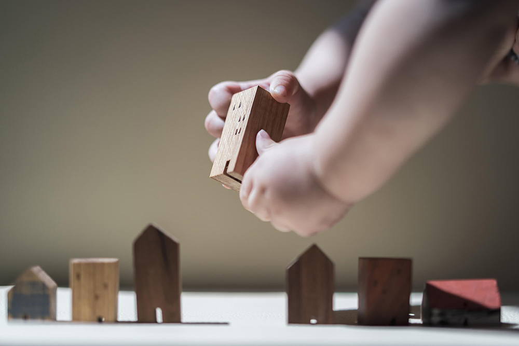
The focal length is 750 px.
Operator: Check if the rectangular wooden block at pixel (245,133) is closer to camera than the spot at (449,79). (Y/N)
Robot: N
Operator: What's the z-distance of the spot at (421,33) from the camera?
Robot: 30.2 cm
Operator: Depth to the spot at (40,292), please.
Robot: 37.2 cm
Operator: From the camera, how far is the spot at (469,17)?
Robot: 30.0 cm
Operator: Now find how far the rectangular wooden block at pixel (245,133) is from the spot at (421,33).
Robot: 10.7 cm
